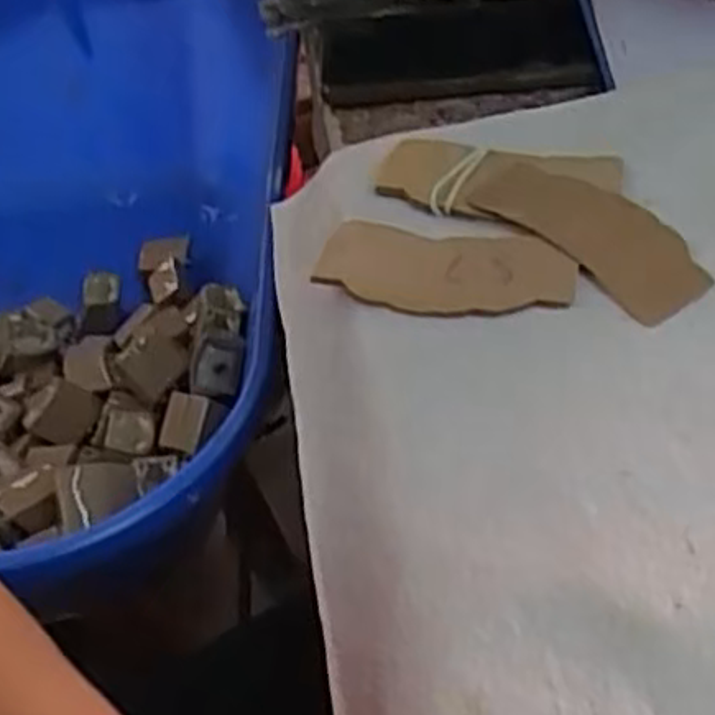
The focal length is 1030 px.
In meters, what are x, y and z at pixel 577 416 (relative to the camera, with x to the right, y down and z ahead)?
(0.082, 0.022, 0.377)

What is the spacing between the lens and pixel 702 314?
40.5cm

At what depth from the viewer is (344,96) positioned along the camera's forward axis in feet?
1.769

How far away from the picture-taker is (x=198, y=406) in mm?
622

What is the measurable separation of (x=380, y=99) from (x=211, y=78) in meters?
0.389

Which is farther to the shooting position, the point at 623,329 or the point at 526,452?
the point at 623,329

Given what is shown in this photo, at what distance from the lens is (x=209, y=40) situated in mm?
872

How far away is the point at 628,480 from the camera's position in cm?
35.2

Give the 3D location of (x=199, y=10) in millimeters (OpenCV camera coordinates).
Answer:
(-126, -281, 865)

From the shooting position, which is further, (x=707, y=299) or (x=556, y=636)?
(x=707, y=299)

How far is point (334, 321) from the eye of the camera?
0.446m

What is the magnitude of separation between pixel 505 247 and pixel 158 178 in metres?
0.567

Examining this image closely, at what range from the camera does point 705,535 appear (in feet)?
1.068

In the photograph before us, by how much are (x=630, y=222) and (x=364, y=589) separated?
199mm

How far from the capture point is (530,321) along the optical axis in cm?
41.6

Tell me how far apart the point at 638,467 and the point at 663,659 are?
77 mm

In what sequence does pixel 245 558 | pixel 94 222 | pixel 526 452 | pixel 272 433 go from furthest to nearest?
pixel 272 433 → pixel 245 558 → pixel 94 222 → pixel 526 452

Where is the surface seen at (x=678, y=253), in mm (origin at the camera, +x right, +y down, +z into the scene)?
(136, -44, 425)

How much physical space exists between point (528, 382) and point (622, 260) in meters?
0.075

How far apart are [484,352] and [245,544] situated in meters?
0.761

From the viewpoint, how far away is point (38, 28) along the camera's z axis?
91.6 cm

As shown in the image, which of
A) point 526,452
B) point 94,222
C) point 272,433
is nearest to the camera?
point 526,452

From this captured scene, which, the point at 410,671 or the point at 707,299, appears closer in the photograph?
the point at 410,671
